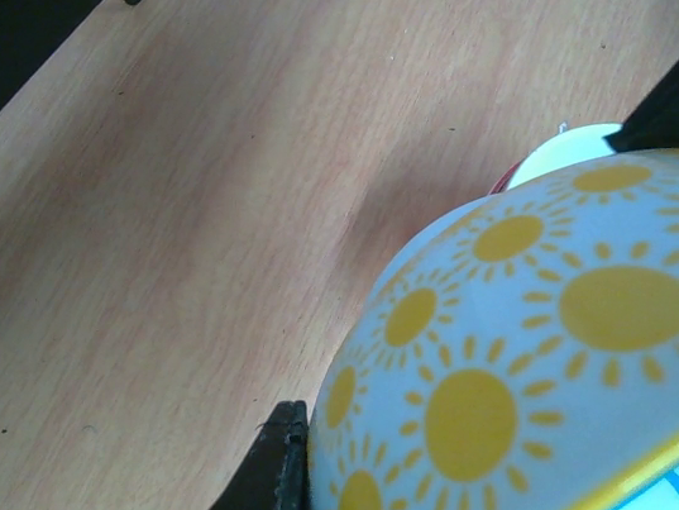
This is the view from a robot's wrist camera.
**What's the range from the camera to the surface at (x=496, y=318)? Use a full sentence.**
From where the picture was taken, the surface at (x=496, y=318) is about 5.9 centimeters away.

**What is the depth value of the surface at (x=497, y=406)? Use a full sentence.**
The range from the camera to the surface at (x=497, y=406) is 5.2 centimeters.

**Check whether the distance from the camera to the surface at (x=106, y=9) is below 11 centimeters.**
No.

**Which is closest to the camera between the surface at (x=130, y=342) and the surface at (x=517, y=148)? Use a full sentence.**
Checking the surface at (x=130, y=342) against the surface at (x=517, y=148), the one with less depth is the surface at (x=130, y=342).

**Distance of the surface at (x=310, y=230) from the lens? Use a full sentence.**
The distance between the lens and the surface at (x=310, y=230) is 25.0 centimeters.

